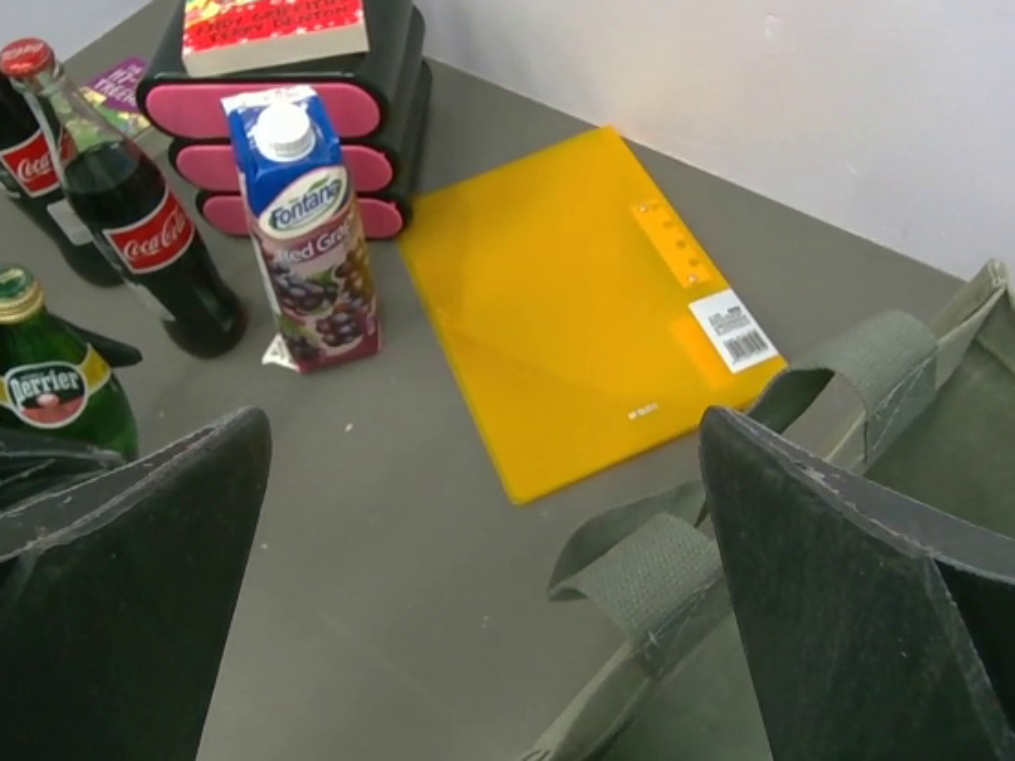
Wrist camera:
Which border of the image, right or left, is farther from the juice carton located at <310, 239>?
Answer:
right
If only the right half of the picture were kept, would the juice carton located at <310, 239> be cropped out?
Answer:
yes
